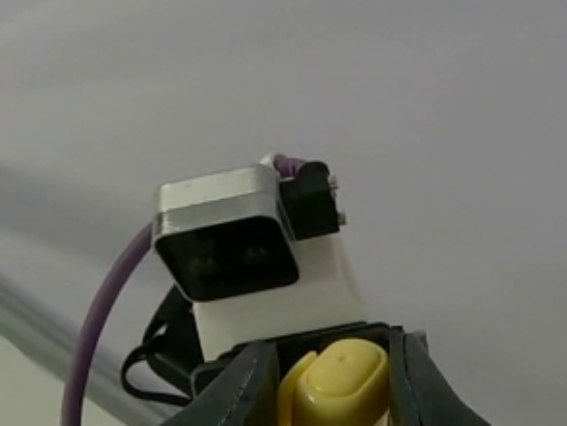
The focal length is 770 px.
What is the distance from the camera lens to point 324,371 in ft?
0.431

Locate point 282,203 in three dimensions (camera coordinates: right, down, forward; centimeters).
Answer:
(0.0, -0.3, 25.4)

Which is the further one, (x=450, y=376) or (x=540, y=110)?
(x=450, y=376)

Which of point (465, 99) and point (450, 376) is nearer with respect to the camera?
point (465, 99)

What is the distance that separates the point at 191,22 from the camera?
2.069 feet

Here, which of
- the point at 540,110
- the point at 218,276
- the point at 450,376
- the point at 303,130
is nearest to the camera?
the point at 218,276

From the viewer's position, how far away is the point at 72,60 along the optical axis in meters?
0.669

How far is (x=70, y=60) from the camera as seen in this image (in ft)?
2.196

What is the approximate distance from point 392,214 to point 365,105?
10.0cm

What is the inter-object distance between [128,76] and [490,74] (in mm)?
300

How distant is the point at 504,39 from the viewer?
577mm

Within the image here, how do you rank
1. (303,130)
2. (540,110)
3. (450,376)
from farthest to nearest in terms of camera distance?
1. (450,376)
2. (303,130)
3. (540,110)

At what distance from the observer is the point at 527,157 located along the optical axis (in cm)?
60.3

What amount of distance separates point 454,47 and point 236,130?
0.192 metres

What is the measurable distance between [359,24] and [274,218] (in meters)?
0.389

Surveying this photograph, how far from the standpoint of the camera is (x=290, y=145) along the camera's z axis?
64.8 cm

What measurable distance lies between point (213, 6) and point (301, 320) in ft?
1.369

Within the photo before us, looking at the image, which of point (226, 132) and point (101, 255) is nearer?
point (226, 132)

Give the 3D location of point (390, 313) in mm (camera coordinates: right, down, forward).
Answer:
(100, 93, 698)

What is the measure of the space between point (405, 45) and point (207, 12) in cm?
16.0

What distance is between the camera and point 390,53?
1.990 feet

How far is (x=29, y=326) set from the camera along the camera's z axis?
2.567ft

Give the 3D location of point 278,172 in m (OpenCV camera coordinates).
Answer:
(-0.001, -0.013, 0.256)
